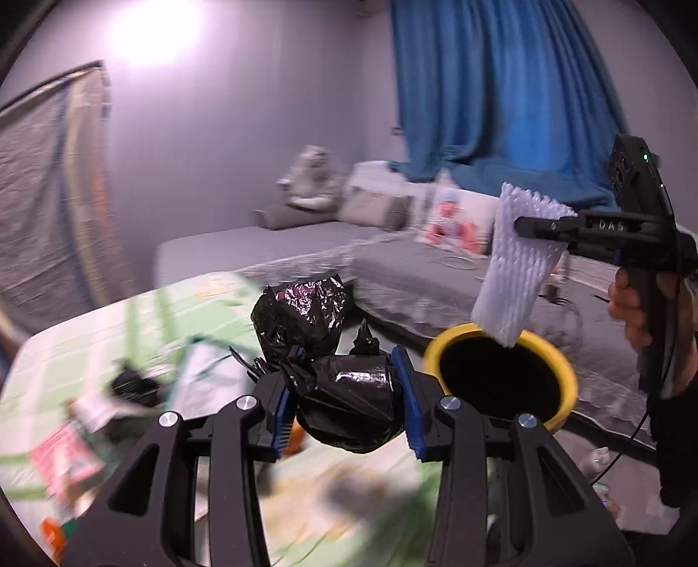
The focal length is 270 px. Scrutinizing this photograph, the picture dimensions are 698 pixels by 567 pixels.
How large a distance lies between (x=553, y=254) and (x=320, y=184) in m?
1.99

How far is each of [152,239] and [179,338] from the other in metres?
1.56

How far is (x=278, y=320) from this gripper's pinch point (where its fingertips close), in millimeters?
39

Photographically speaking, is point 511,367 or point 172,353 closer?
point 172,353

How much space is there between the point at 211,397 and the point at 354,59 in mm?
2950

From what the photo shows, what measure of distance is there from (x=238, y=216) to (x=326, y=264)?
102.6 cm

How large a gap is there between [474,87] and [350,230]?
1.36 metres

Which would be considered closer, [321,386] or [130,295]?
[321,386]

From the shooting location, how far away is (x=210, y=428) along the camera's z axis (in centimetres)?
6.4

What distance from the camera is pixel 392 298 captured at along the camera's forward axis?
118.1 centimetres

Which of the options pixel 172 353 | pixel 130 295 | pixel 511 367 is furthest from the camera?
pixel 130 295

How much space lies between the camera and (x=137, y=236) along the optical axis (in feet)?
4.56

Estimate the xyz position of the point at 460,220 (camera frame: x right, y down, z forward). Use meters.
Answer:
(0.585, -0.334, 1.302)

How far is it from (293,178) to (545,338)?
1.78m

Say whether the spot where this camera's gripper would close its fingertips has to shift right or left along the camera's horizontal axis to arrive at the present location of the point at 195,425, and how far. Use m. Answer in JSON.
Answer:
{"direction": "left", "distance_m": 0.048}

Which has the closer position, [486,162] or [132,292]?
[132,292]

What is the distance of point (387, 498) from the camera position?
0.18 metres

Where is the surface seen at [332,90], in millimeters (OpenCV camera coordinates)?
(-154, -1757, 1982)

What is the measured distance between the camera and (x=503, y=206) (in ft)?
0.67

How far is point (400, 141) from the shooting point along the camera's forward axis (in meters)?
2.09

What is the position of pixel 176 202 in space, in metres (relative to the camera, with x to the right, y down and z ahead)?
(-1.196, -0.562, 1.513)

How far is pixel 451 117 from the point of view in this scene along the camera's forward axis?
1.57 meters

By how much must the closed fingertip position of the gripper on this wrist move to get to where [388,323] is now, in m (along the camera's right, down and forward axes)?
(0.192, 0.163, 1.174)

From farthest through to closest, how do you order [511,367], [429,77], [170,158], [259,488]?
1. [429,77]
2. [170,158]
3. [511,367]
4. [259,488]

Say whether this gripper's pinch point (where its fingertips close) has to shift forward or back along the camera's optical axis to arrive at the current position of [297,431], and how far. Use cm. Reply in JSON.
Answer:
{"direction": "forward", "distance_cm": 10.2}

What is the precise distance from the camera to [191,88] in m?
1.26

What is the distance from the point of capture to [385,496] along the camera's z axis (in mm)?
180
